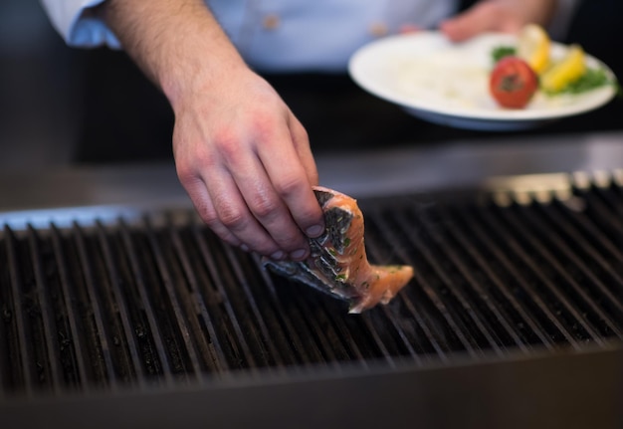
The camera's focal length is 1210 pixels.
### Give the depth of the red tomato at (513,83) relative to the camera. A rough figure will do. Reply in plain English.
The z-distance from the camera to the red tomato at (513,83) is 124 cm.

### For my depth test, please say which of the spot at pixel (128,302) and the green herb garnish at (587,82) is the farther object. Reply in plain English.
For the spot at pixel (128,302) versus the green herb garnish at (587,82), the deeper object is the green herb garnish at (587,82).

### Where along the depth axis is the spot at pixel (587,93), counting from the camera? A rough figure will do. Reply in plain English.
Along the camera's viewing axis, the spot at pixel (587,93) is 126 cm out.

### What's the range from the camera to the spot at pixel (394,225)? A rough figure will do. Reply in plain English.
The picture puts the spot at pixel (394,225) at a depth of 114 cm.

